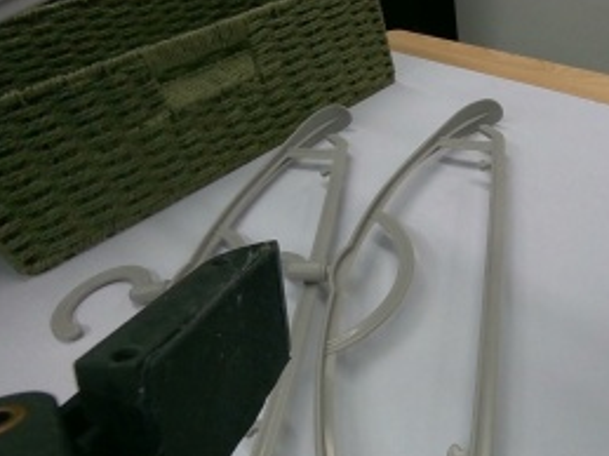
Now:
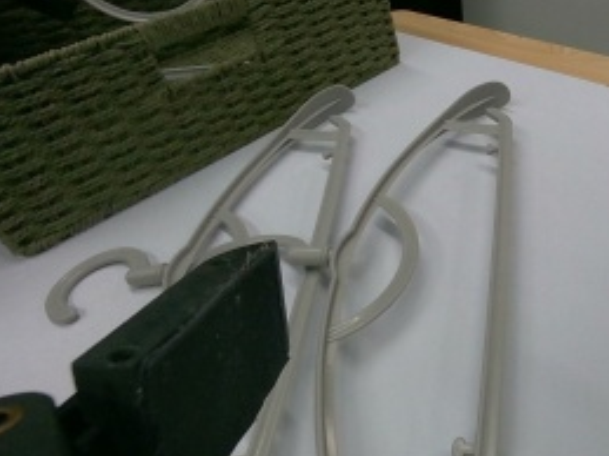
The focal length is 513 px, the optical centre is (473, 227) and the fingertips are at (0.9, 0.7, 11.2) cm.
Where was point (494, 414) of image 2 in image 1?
[489, 422]
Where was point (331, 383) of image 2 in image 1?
[329, 395]
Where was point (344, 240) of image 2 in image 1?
[342, 255]
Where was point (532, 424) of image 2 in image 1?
[526, 430]
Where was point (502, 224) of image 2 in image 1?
[495, 238]
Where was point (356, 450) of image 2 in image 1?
out of view
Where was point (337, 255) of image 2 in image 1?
[335, 269]
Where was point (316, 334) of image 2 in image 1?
[315, 347]
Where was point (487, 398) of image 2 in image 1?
[482, 406]
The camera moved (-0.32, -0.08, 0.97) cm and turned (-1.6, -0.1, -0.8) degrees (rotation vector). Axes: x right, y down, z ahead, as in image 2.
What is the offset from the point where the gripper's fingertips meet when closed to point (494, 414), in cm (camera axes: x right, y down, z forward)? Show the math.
In image 1: (489, 422)
Lens distortion: small
With the camera's turn undone = (489, 422) rotated by (1.6, 0.1, 0.8) degrees = (487, 406)
Disparity in y = 406 - 414 = -8 px, too small to triangulate
Depth by eye ≈ 23.8 cm
Right of the camera = (x - centre x) · depth / focal length = (494 - 473) · 23.8 / 513 = 1.0 cm
Down from the camera = (y - centre y) · depth / focal length = (414 - 227) · 23.8 / 513 = 8.7 cm
From the fingertips = (right, down, depth) - fingertips = (1.0, 8.7, 23.8) - (0.9, 0.7, 11.2) = (0.1, 8.0, 12.6) cm
If I closed now, would that point be between the fingertips? no
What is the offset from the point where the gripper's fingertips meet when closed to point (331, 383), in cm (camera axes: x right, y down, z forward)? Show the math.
In image 1: (329, 395)
Lens distortion: small
With the camera's turn undone = (329, 395) rotated by (1.6, 0.1, 0.8) degrees = (329, 377)
Disparity in y = 377 - 383 = -6 px, too small to triangulate
Depth by eye ≈ 26.4 cm
Right of the camera = (x - centre x) · depth / focal length = (331 - 473) · 26.4 / 513 = -7.3 cm
Down from the camera = (y - centre y) · depth / focal length = (383 - 227) · 26.4 / 513 = 8.0 cm
From the fingertips = (right, down, depth) - fingertips = (-7.3, 8.0, 26.4) - (0.9, 0.7, 11.2) = (-8.2, 7.3, 15.2) cm
If I closed now, would that point be between the fingertips? no
